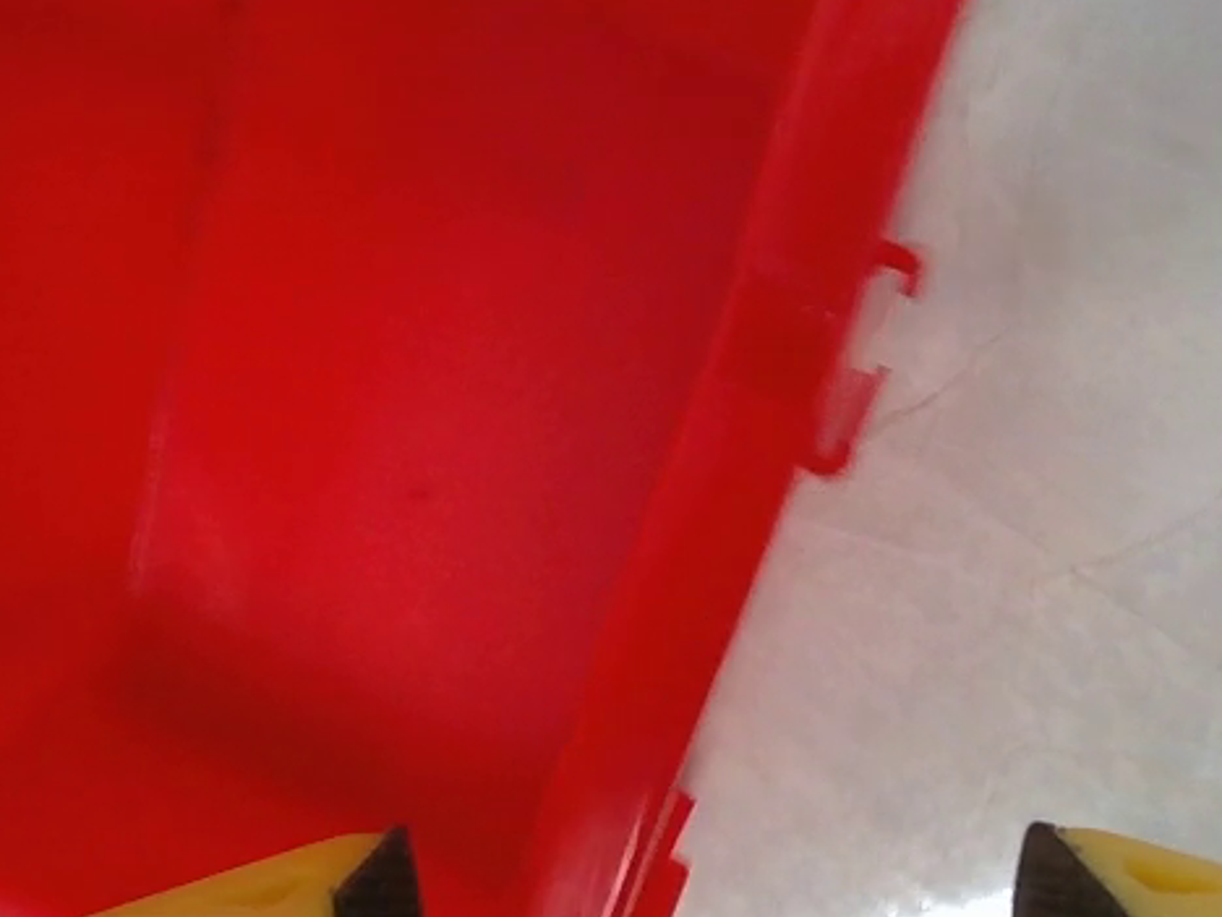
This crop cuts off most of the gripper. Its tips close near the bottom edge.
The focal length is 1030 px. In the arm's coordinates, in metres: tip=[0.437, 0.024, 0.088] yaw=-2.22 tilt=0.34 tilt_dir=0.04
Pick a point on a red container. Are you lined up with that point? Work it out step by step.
Red container: pixel (377, 244)
Going straight down, the gripper lands at: (810, 630)
Error right in the picture ≈ -0.068 m
Error up in the picture ≈ 0.061 m
Picture right, in the arm's axes = (cos(yaw), sin(yaw)) = (cos(-2.22), sin(-2.22)) = (-0.605, -0.797)
Picture up, in the arm's axes = (-sin(yaw), cos(yaw)) = (0.797, -0.605)
Move = error right · picture right + error up · picture up = -0.068 · (-0.605, -0.797) + 0.061 · (0.797, -0.605) = (0.090, 0.017) m
Target = tip + move = (0.437, 0.024) + (0.090, 0.017) = (0.527, 0.041) m
Distance to move = √(0.090² + 0.017²) = 0.092 m
Lined up (within 0.02 m)? 0.092 ≥ 0.02, so no
